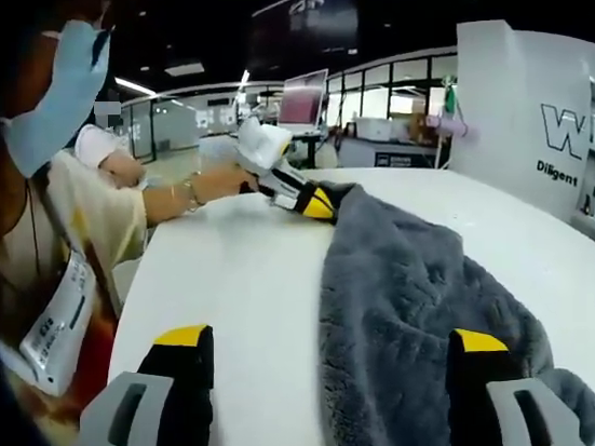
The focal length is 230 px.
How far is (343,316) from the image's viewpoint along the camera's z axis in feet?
0.595

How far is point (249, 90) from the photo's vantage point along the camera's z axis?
520.4cm

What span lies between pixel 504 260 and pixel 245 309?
0.389m

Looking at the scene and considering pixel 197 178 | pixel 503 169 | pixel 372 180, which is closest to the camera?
pixel 197 178

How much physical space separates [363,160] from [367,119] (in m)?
0.453

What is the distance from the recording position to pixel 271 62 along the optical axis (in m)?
0.810

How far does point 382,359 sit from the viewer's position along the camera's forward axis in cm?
14.6

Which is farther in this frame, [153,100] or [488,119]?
[153,100]

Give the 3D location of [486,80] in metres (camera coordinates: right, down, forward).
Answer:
(2.045, -1.656, 1.512)

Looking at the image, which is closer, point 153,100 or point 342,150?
point 342,150

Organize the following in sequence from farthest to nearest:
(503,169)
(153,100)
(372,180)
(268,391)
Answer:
(153,100), (503,169), (372,180), (268,391)

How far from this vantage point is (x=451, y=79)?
1.831 m

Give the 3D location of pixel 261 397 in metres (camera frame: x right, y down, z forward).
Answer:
(-0.030, 0.124, 0.127)

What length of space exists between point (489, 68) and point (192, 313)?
3.113 metres

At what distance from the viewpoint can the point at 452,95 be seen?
5.701 ft

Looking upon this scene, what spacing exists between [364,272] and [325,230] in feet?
0.483

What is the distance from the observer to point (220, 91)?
5.012 m

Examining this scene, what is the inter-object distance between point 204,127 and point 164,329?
6058mm

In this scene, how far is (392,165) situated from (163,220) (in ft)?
7.752

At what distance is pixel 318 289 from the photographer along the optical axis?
9.29 inches

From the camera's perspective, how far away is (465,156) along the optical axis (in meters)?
2.068

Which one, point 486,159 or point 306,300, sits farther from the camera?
point 486,159

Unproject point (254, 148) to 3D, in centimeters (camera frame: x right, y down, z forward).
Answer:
(-6.4, -10.7, 31.6)
